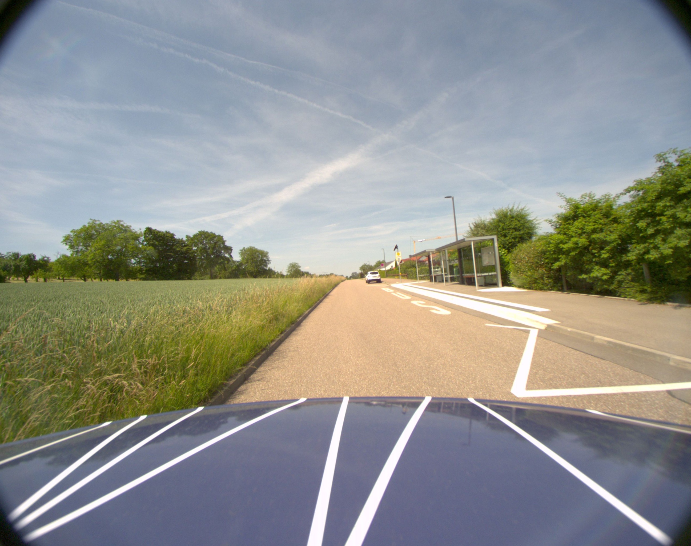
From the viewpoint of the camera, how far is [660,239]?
5669mm

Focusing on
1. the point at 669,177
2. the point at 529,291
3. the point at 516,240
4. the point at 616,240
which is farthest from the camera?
the point at 516,240

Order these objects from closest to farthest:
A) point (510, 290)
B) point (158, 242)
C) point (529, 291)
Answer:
point (529, 291) → point (510, 290) → point (158, 242)

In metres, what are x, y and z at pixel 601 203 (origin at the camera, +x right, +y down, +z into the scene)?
(8.06, -2.30, 7.70)

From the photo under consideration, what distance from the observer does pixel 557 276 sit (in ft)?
30.2

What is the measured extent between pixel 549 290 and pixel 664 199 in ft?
15.1

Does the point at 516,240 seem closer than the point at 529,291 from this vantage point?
No

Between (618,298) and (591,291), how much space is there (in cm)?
141

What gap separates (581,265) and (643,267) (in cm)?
133

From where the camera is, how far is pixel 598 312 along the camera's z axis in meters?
6.21

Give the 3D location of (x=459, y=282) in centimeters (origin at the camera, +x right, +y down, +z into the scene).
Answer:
(836, 53, 1803)

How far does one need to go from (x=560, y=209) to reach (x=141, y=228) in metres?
73.1

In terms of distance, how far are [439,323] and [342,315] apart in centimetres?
382

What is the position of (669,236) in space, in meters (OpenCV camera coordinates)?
(7.03, -0.84, 5.28)

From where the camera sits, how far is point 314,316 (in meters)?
9.74

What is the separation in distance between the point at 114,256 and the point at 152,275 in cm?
1030

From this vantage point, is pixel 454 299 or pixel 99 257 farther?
pixel 99 257

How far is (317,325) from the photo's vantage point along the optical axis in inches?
318

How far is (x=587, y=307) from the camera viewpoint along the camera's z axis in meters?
6.83

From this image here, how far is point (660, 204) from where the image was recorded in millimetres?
5635

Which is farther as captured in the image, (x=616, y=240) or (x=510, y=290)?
(x=510, y=290)

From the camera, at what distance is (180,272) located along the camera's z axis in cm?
6176

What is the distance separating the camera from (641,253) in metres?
5.68
